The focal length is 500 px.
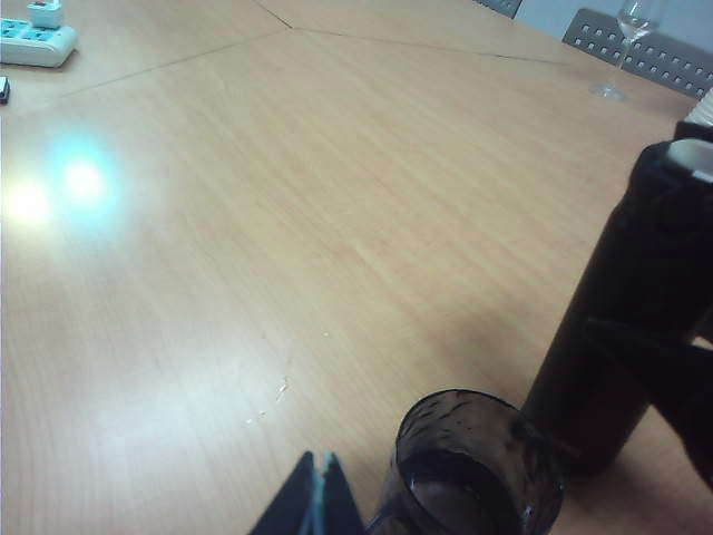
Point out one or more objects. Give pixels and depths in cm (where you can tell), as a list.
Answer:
- black thermos cup (651,262): 23.1 cm
- white power strip (33,44): 71.2 cm
- wine glass (630,33)

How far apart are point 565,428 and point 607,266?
0.11 meters

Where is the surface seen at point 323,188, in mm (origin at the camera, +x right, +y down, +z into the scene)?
(-49, -92, 582)

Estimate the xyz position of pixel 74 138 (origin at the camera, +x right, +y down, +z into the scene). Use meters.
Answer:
(-0.338, -0.151, 0.589)

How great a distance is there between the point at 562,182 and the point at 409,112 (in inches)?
10.35

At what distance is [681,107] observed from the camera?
1029 mm

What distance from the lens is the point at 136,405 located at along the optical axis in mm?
334

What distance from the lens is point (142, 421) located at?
12.80 inches

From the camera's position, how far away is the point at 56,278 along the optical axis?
413 mm

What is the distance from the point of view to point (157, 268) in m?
0.44

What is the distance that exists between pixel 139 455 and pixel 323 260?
23.2 centimetres

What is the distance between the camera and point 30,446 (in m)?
0.30

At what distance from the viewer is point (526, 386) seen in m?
0.39

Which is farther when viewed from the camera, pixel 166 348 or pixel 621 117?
pixel 621 117

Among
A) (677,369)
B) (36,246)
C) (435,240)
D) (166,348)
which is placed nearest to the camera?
(677,369)

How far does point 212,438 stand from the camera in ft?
1.06

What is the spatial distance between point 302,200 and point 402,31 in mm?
781

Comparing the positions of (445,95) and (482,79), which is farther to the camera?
(482,79)
